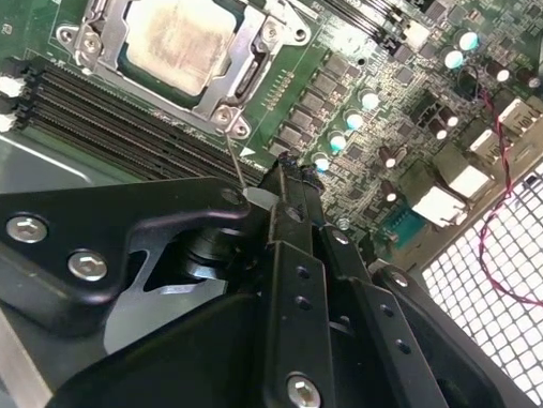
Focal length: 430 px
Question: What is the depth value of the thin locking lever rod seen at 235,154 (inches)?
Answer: 8.9 inches.

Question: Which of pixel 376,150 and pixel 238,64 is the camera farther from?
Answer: Pixel 376,150.

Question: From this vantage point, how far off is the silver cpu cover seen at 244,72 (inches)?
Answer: 7.9 inches.

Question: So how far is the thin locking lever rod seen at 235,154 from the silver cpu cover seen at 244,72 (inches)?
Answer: 1.8 inches.

